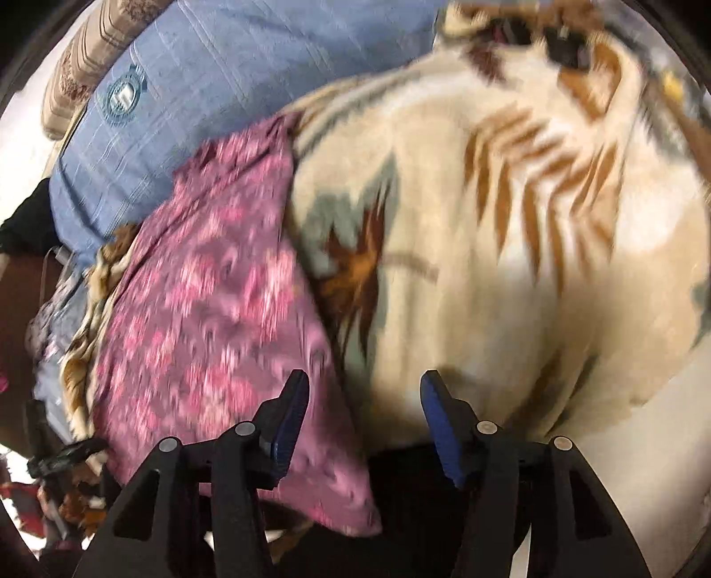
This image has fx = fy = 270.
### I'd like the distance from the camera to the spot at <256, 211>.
Approximately 0.213m

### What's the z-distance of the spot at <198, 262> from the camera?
Approximately 0.217m

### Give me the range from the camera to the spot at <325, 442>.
Approximately 0.120m

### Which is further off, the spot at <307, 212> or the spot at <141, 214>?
The spot at <141, 214>

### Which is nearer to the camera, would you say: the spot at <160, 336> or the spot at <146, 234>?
The spot at <160, 336>

